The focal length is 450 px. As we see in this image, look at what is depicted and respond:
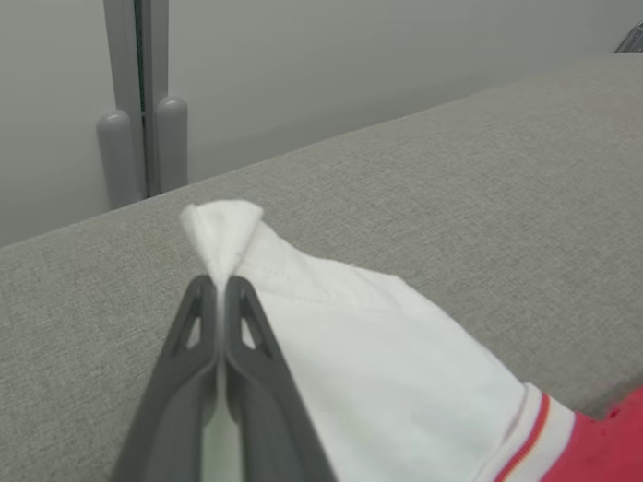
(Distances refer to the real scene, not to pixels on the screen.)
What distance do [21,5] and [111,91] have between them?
0.12m

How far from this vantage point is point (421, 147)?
0.34m

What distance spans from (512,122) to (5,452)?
1.306ft

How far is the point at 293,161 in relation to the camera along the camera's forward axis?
312 millimetres

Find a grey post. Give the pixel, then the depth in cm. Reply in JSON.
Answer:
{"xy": [141, 78], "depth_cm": 46.7}

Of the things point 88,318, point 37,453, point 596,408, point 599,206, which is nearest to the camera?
point 37,453

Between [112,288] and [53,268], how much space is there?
0.04 m

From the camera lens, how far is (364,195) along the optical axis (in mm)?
293

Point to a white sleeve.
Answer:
[380, 372]

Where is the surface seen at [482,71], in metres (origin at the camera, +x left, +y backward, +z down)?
(-0.256, -0.805, -0.276)

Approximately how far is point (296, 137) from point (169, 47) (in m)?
0.25

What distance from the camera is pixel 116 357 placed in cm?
19.0

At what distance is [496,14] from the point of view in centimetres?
71.5

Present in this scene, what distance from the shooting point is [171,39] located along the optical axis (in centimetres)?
45.6

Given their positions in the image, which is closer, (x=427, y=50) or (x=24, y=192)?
(x=24, y=192)

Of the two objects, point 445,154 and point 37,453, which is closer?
point 37,453

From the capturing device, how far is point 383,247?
0.860 feet

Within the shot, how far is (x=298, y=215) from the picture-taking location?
10.69 inches

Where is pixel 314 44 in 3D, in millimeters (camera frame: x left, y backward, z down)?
(10, -567, -239)
